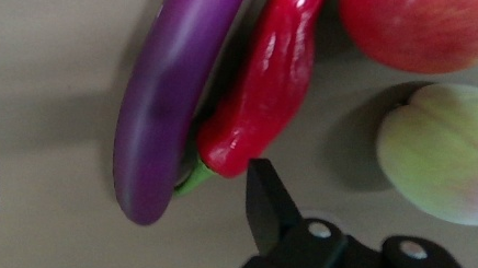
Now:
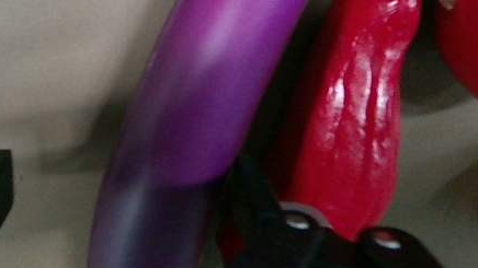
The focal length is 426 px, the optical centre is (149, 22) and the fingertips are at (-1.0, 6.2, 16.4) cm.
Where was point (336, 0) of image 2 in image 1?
out of view
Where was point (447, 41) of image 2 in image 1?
[343, 11]
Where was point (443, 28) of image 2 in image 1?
[341, 4]
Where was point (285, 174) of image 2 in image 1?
[238, 85]
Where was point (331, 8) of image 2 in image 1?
out of view
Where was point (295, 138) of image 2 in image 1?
[245, 65]
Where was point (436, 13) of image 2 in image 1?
out of view
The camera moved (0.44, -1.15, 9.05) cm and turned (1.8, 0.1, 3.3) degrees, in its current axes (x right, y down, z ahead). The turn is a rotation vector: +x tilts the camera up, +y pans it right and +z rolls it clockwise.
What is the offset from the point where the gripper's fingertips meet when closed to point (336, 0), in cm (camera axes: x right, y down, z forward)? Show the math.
In image 1: out of view, so can't triangulate
Depth ≈ 14.7 cm
Right of the camera = (x − centre x) × depth / focal length = (336 − 149) × 14.7 / 426 = 6.5 cm
Down from the camera = (y − centre y) × depth / focal length = (0 − 22) × 14.7 / 426 = -0.8 cm
Offset = (right, down, depth) − fingertips = (6.5, -0.8, 14.7) − (-1.0, 6.2, 16.4) = (7.5, -7.0, -1.7) cm
Between the fingers? no
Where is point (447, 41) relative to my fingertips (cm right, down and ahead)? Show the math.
In image 1: (343, 11)
Lens distortion: small
Corrected for the turn = (343, 11) rotated by (-1.8, -0.1, -3.3) degrees = (341, 13)
Parallax in x = 341 − 447 = -106 px
Pixels from centre = 341 − 149 = 192 px
Depth = (focal length × move right − pixels from centre × move ahead) / parallax = (426 × 0.44 − 192 × 9.05) / (-106) = (187.44 − 1737.6) / (-106) = -1550.16 / (-106) = 14.6 cm
Right of the camera ≈ 10.4 cm
Down from the camera ≈ 0.7 cm
Offset = (right, down, depth) − fingertips = (10.4, 0.7, 14.6) − (-1.0, 6.2, 16.4) = (11.4, -5.5, -1.8) cm
Between the fingers? no
